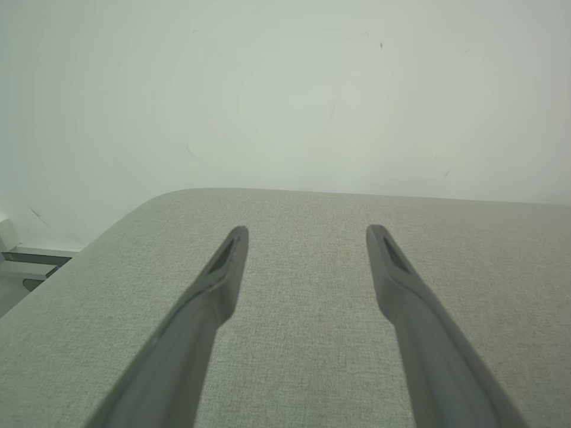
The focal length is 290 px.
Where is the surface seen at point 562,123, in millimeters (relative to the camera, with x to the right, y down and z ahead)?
(580, -192, 560)

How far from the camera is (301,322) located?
0.812 ft

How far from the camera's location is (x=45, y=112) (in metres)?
0.688

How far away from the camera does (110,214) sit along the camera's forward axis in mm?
778

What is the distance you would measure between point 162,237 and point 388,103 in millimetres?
495

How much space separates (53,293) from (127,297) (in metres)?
0.091

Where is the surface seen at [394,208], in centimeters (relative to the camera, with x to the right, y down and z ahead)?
(16.6, -0.9, 43.4)

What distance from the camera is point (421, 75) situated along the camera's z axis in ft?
1.834

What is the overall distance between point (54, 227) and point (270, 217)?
0.745 m

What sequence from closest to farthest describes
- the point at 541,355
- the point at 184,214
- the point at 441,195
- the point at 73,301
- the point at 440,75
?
the point at 541,355 < the point at 73,301 < the point at 184,214 < the point at 440,75 < the point at 441,195

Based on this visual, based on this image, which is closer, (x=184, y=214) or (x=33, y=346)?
(x=33, y=346)

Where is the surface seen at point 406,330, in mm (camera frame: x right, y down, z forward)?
(32, 30, 72)

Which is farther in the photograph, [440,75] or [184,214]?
[440,75]

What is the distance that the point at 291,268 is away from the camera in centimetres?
30.7

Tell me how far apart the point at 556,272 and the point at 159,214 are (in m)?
0.522

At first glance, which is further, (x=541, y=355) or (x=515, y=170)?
(x=515, y=170)

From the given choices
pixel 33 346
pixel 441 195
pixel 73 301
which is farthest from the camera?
pixel 441 195

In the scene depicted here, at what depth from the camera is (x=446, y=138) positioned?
60.2cm

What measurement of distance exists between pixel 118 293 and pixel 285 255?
0.174 m

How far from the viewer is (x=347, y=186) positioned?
0.670 meters

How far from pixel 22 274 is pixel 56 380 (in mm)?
755

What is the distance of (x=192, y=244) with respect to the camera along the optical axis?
36.4 centimetres

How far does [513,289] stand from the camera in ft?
0.875
